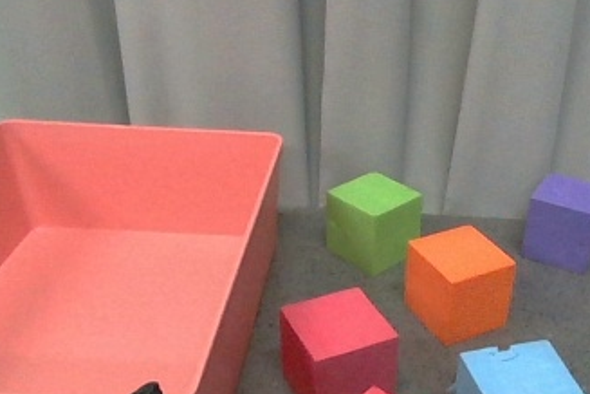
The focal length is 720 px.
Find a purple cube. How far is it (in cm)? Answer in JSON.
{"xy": [569, 206], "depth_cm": 62.5}
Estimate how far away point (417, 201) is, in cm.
63.2
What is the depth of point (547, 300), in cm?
61.4
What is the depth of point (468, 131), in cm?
67.8
